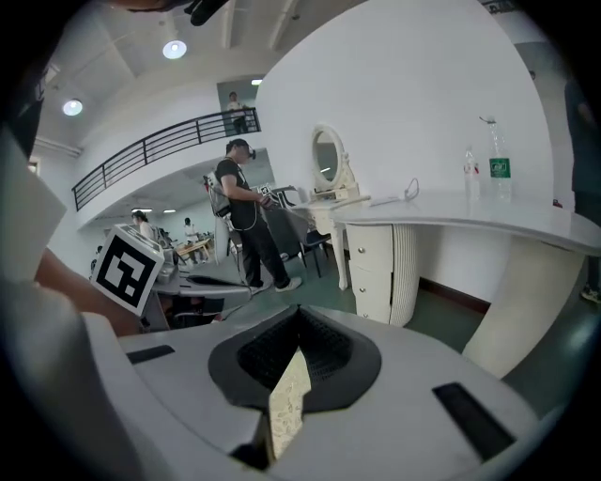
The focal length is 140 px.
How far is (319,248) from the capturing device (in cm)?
227.0

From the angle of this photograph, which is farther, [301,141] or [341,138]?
[301,141]

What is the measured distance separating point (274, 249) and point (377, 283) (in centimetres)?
97.3

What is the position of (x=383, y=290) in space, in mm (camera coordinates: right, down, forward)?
(401, 257, 601)

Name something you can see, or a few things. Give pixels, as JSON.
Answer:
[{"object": "dressing table", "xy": [451, 221]}, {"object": "stool", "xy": [288, 406]}]

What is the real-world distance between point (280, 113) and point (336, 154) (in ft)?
5.239

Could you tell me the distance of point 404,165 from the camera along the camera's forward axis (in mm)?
772

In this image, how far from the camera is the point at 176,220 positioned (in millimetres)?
4759

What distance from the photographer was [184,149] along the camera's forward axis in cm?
244.0

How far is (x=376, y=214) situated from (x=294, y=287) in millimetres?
1171

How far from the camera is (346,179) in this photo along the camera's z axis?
128.9 centimetres

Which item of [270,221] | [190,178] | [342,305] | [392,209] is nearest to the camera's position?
[392,209]

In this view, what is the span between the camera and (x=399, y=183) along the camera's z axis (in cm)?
85.6

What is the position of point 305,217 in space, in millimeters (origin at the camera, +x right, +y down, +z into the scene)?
(59, -208, 1477)

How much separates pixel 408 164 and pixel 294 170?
1.821 m

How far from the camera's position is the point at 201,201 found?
5150mm

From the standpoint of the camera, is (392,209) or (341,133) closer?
(392,209)

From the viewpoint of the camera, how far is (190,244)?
12.347 feet
